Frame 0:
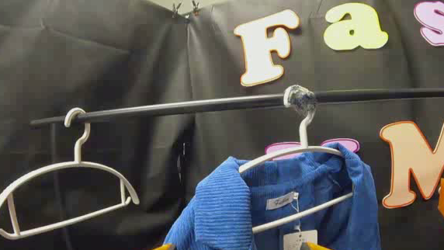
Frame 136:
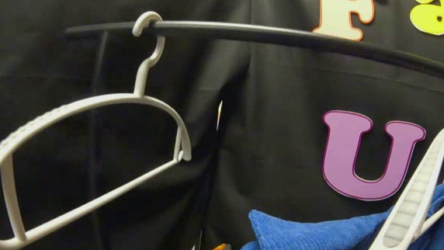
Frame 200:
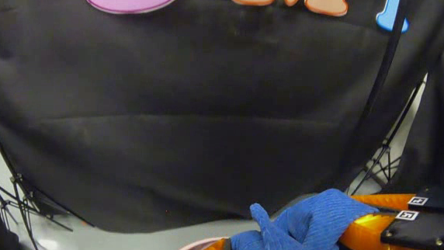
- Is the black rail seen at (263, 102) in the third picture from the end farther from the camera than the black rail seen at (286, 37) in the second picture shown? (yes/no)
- Yes
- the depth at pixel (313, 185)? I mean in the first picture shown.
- 31.0 cm
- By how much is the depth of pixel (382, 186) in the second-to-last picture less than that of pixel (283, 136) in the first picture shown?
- 23.6 cm
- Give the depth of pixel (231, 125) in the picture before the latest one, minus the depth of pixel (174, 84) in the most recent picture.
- 32.9 cm
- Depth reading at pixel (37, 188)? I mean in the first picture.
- 47.7 cm
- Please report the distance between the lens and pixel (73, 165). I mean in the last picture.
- 63.0 cm
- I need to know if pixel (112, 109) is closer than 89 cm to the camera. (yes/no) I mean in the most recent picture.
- Yes
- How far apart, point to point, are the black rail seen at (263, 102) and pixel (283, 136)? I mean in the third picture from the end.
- 53.0 cm
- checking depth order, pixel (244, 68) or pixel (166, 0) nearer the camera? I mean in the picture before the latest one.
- Pixel (166, 0)
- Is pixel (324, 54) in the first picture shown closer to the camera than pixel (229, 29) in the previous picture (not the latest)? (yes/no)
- No
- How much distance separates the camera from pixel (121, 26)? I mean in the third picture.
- 47.4 cm
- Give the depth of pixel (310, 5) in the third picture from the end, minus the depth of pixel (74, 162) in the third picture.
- 21.0 cm
